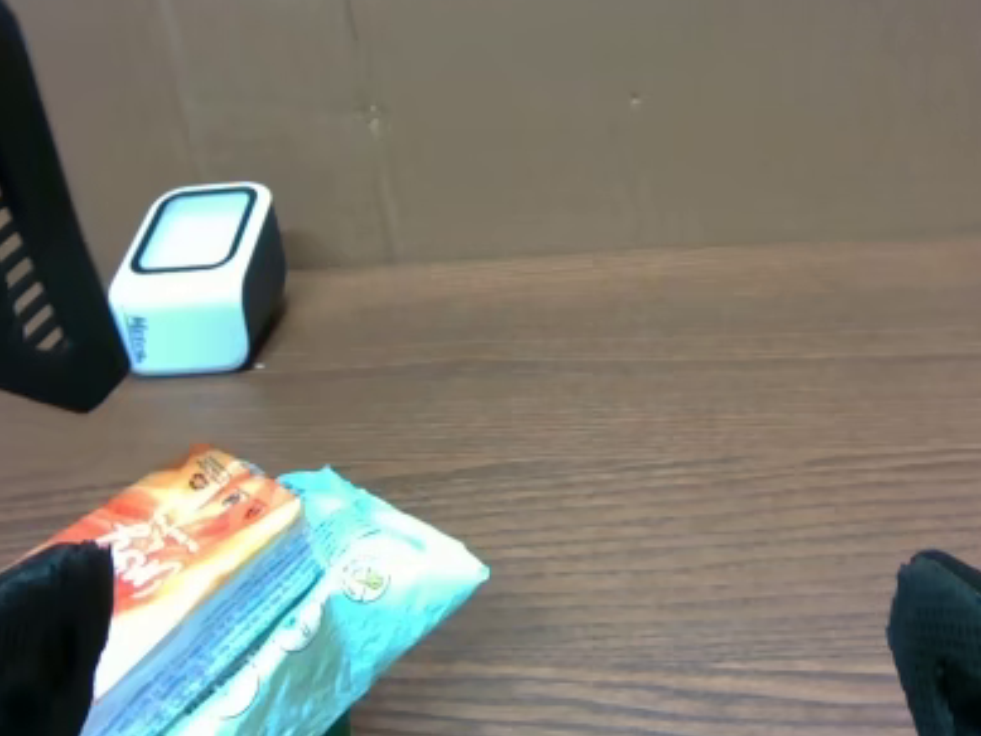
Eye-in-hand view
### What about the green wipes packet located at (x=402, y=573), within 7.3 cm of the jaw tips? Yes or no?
no

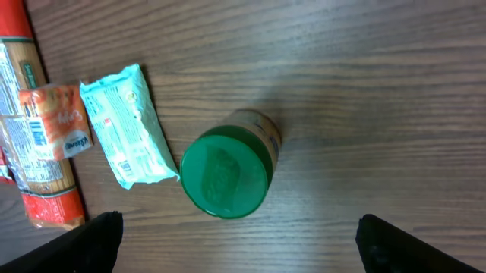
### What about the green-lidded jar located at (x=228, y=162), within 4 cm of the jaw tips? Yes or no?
no

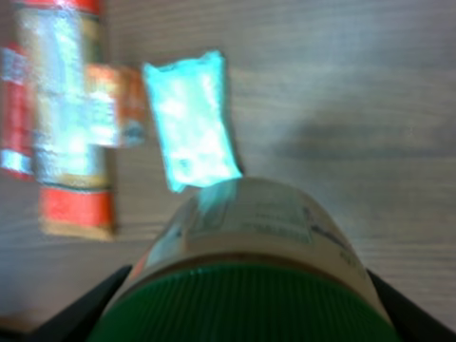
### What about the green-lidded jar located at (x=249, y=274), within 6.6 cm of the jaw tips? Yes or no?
yes

